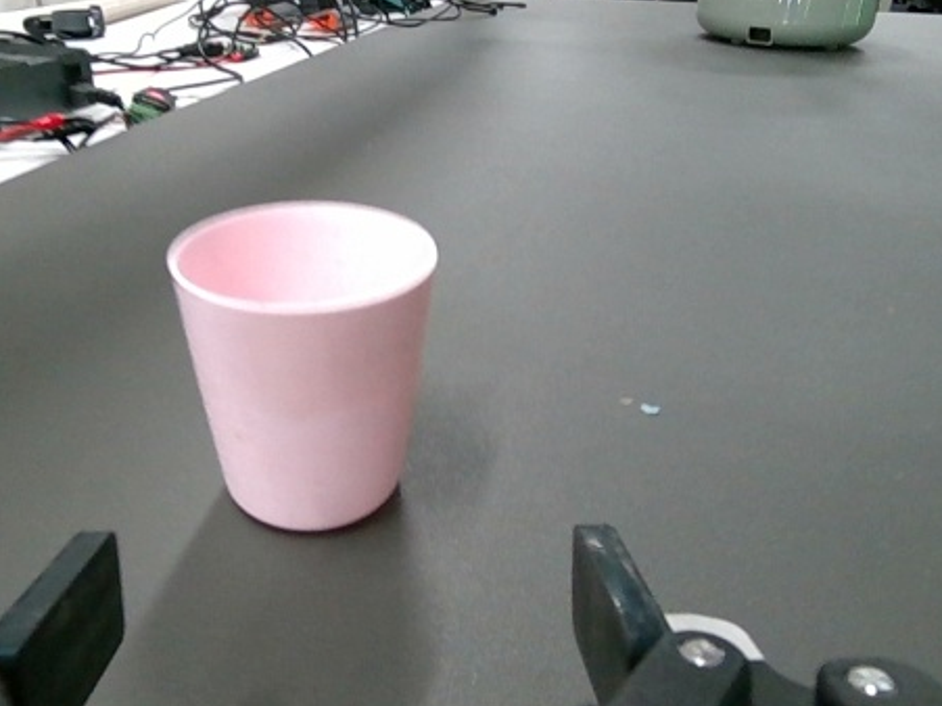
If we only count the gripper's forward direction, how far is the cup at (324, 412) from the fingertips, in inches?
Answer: 2.3 inches
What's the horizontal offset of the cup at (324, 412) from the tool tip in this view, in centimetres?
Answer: left: 1.1 centimetres
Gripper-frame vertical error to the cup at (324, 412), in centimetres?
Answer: up: 2.1 centimetres
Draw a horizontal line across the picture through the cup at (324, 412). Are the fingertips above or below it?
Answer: below
